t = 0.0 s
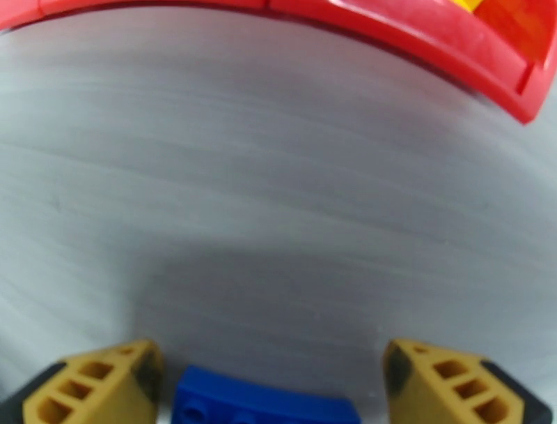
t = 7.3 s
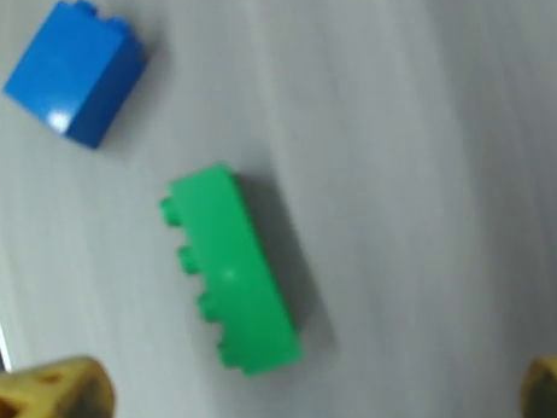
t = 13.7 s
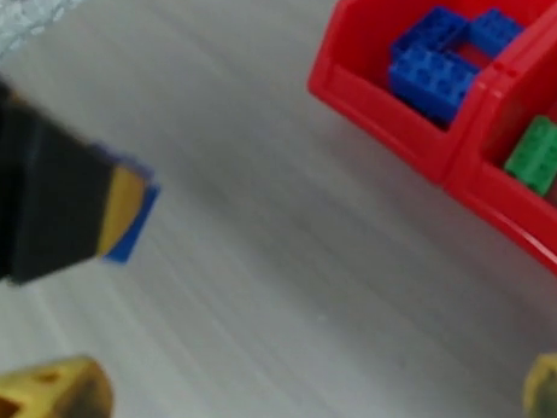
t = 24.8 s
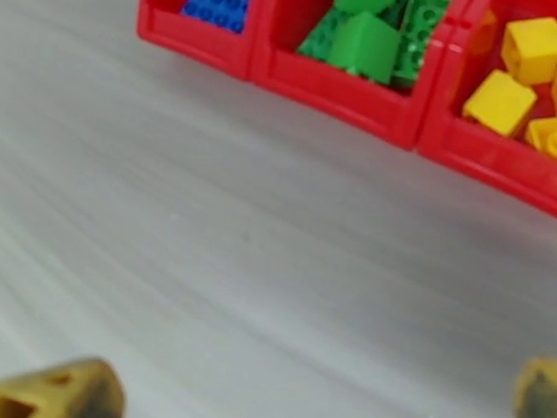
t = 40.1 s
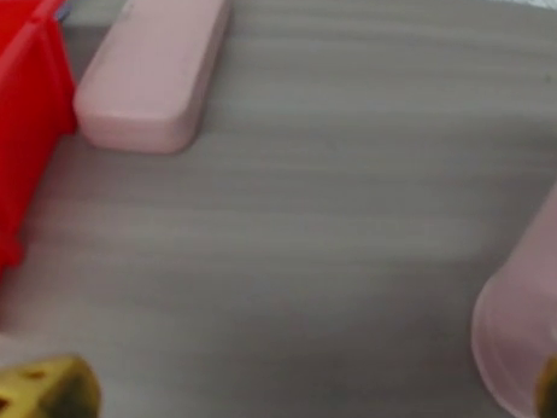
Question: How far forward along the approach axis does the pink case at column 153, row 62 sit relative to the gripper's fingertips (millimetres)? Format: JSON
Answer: {"result_mm": 204}

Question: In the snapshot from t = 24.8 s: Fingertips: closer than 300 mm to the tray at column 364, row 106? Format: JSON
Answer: {"result": true}

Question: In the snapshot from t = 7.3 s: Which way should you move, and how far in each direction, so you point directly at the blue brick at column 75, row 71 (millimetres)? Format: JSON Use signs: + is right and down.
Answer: {"right_mm": -83, "down_mm": -37}

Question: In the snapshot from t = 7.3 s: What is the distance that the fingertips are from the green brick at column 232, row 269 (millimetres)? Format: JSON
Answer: {"result_mm": 63}

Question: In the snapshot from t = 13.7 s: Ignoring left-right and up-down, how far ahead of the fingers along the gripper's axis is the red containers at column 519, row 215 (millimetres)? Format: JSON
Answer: {"result_mm": 154}

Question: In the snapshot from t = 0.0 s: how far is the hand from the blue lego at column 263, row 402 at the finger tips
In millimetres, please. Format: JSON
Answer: {"result_mm": 17}

